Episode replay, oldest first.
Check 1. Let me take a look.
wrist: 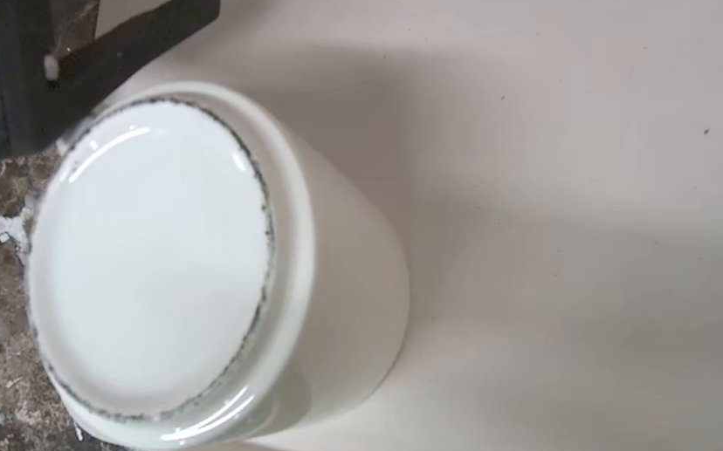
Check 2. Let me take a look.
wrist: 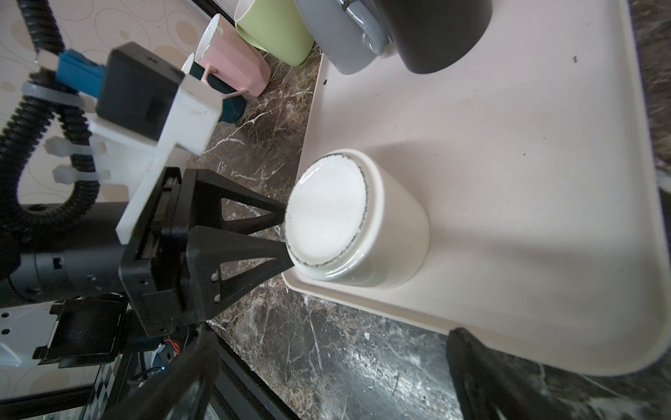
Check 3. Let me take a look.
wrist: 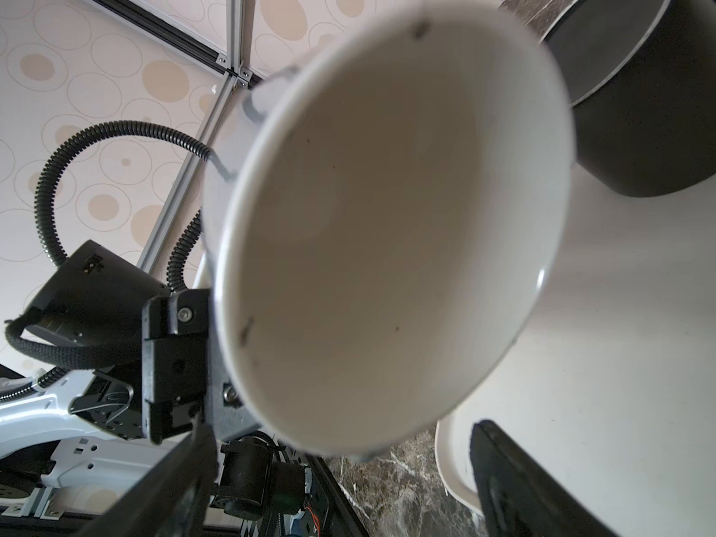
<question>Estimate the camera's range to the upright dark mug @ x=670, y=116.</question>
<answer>15.6 centimetres</answer>
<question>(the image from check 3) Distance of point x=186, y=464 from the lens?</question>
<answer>7.5 centimetres</answer>
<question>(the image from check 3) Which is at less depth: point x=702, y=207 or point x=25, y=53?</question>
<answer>point x=702, y=207</answer>
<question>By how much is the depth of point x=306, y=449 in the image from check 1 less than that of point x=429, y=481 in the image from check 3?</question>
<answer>9.1 centimetres</answer>
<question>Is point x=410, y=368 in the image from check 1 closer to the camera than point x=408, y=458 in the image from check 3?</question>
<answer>yes</answer>
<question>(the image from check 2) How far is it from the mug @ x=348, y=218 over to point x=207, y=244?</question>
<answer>8.5 centimetres</answer>
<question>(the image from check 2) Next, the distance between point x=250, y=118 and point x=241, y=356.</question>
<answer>38.5 centimetres</answer>
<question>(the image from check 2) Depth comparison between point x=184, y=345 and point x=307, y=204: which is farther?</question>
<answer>point x=184, y=345</answer>
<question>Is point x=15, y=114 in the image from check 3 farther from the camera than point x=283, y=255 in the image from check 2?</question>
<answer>yes</answer>
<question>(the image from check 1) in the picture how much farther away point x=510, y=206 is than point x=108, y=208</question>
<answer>5.7 centimetres</answer>
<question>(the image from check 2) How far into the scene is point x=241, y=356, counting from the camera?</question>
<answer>28.7 centimetres</answer>
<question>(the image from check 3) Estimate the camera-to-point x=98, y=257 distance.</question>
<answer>17.8 centimetres</answer>
